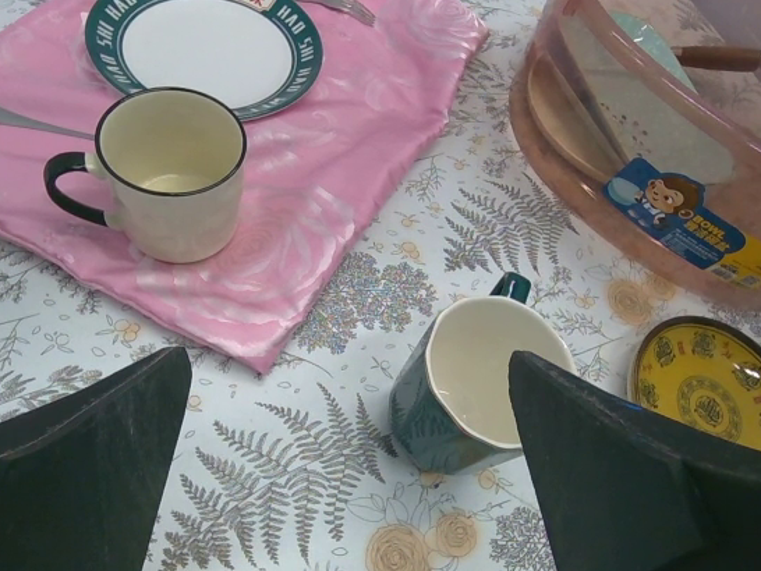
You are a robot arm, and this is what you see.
Suppose a robot drags the yellow dark-rimmed plate seen at (700, 372) a little to the right. Relative to the image, is that away from the centre or toward the centre?
a: toward the centre
b: away from the centre
Answer: b: away from the centre
If this photo were cut into a left photo and a right photo, which one, left or right, would the yellow dark-rimmed plate seen at (700, 372) mostly be missing from?
a: left
b: right
Answer: a: left
Sweeping your eyes across from the right edge, would the cream mug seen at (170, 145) be seen before or after the midpoint?
a: after
b: before
Answer: a: after
